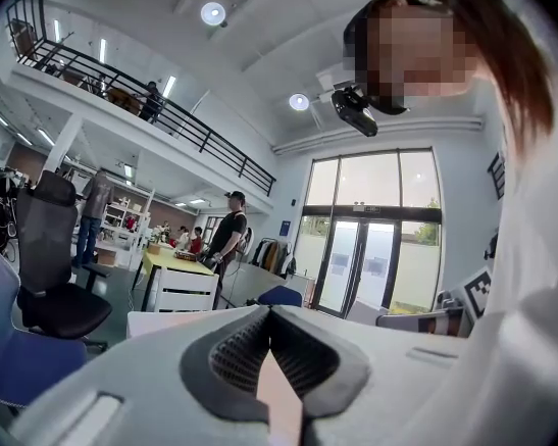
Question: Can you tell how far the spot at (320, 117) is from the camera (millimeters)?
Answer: Maybe 4275 millimeters.

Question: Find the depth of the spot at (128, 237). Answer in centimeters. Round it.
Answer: Its depth is about 216 centimeters.

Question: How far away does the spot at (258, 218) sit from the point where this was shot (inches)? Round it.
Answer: Somewhere near 207 inches.

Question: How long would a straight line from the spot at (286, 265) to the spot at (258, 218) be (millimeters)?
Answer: That's roughly 2198 millimeters.

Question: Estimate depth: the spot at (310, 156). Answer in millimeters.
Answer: The spot at (310, 156) sits about 4857 millimeters away.

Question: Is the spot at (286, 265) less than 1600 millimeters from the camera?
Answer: No.

